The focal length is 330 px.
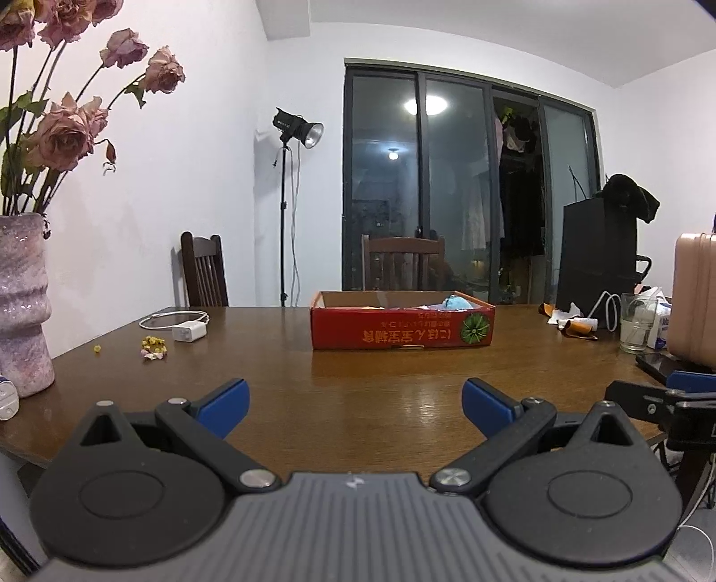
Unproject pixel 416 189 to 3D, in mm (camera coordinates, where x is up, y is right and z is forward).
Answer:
(805, 431, 2317)

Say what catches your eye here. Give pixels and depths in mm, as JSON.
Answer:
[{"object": "shallow red cardboard box", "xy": [403, 329], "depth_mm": 557}]

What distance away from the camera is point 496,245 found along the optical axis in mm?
2365

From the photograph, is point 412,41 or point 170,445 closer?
point 170,445

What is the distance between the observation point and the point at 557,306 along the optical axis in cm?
87.7

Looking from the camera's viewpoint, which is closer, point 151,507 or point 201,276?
point 151,507

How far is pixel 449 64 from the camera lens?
2044 millimetres

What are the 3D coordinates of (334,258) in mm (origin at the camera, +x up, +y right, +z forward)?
(277, -149, 2202)

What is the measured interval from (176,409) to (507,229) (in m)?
2.744

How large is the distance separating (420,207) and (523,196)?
93.2 cm

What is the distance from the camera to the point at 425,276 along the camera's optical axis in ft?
5.352

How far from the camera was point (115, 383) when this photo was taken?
1.199ft

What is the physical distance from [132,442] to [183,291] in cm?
113.4

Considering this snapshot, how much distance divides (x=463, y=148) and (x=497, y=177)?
1.112 ft

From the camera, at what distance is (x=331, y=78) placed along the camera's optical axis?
2013mm

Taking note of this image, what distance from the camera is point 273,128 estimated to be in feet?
6.632

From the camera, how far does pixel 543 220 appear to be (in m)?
2.412

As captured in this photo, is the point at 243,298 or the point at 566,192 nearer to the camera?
the point at 243,298
